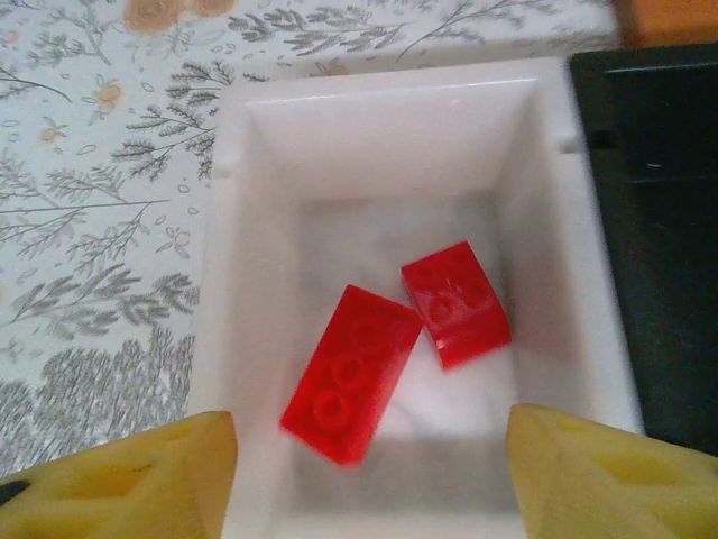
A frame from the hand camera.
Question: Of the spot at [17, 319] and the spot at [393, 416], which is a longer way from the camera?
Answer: Comparing the spot at [393, 416] and the spot at [17, 319], the more distant object is the spot at [17, 319].

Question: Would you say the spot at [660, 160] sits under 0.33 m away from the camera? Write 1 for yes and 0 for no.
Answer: 1

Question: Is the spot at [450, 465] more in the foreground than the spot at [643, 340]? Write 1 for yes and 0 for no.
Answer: 0

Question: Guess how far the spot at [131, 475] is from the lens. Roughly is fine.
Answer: The spot at [131, 475] has a depth from the camera of 0.07 m.

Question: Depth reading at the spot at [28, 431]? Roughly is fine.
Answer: Seen from the camera, the spot at [28, 431] lies at a depth of 0.21 m.

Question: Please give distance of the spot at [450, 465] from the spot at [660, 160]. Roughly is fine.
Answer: The spot at [450, 465] and the spot at [660, 160] are 0.16 m apart.

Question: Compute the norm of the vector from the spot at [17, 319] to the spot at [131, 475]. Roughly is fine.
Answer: The spot at [17, 319] and the spot at [131, 475] sit about 0.21 m from each other.

